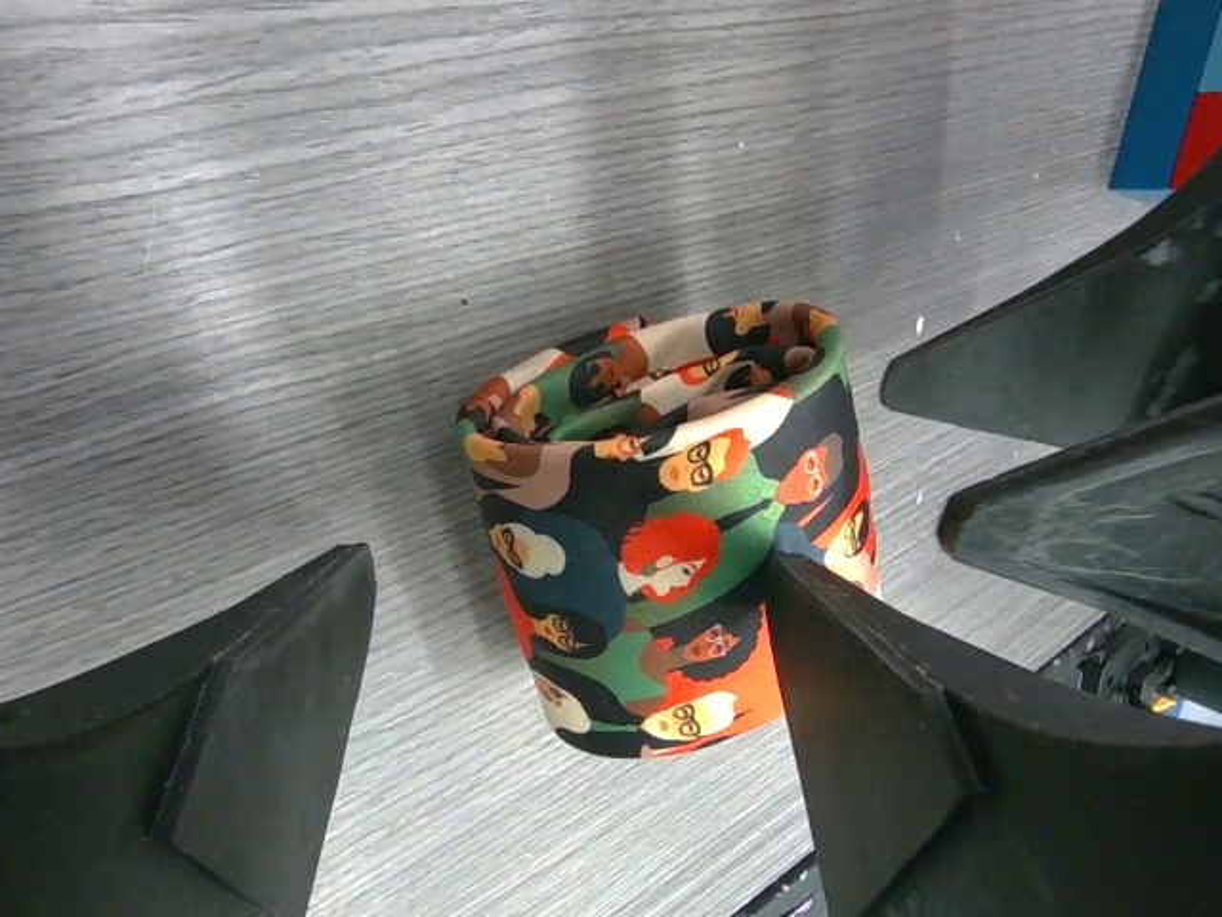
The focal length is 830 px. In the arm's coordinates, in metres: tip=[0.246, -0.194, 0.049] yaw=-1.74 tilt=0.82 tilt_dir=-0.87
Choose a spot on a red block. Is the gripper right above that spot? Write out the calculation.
Red block: pixel (1219, 109)
Spot straight below the gripper: (563, 561)
Gap right in the picture ≈ 0.268 m
Gap up in the picture ≈ 0.098 m
Picture right, in the arm's axes = (cos(yaw), sin(yaw)) = (cos(-1.74), sin(-1.74)) = (-0.168, -0.986)
Picture up, in the arm's axes = (-sin(yaw), cos(yaw)) = (0.986, -0.168)
Move = gap right · picture right + gap up · picture up = 0.268 · (-0.168, -0.986) + 0.098 · (0.986, -0.168) = (0.052, -0.281) m
New position = tip + move = (0.246, -0.194) + (0.052, -0.281) = (0.298, -0.475) m
Length of the move = √(0.052² + (-0.281)²) = 0.286 m
Lined up (within 0.02 m)? 0.286 ≥ 0.02, so no
